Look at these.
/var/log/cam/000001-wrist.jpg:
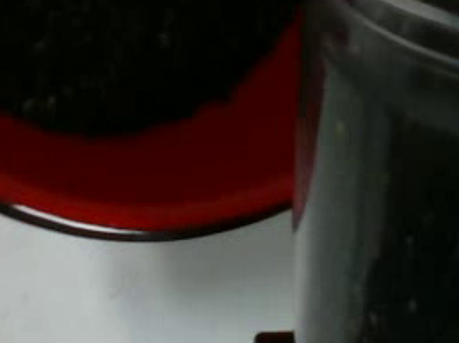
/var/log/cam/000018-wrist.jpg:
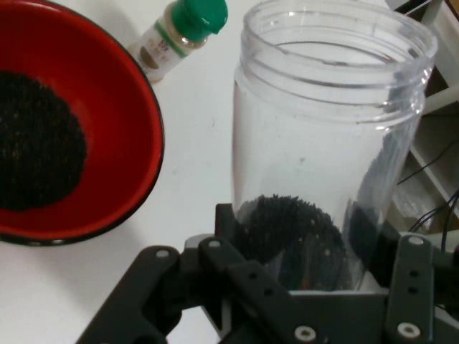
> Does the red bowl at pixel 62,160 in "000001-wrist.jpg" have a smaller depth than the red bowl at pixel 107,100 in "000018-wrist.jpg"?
yes
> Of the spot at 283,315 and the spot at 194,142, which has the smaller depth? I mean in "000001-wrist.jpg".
the spot at 194,142
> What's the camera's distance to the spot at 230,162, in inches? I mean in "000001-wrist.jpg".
10.6 in
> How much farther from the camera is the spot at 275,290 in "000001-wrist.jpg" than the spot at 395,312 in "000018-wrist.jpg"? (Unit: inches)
9.3 in
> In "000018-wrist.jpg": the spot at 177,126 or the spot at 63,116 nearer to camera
the spot at 63,116
